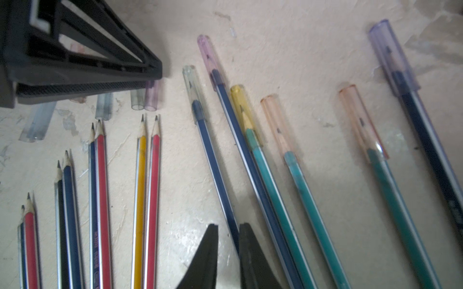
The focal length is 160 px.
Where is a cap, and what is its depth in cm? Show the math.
Position in the image: (386, 46)
Edges: (375, 24), (408, 92)
Apparent size = sqrt((408 - 375)^2 + (92 - 24)^2) = 76 px
True size ≈ 4.7 cm
Depth = focal length * true size / apparent size = 160 * 4.7 / 76 = 9.9 cm
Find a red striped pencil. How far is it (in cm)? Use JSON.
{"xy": [100, 147], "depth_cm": 14.4}
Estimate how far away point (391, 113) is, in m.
0.103
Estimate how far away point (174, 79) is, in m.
0.143
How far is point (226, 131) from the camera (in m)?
0.126
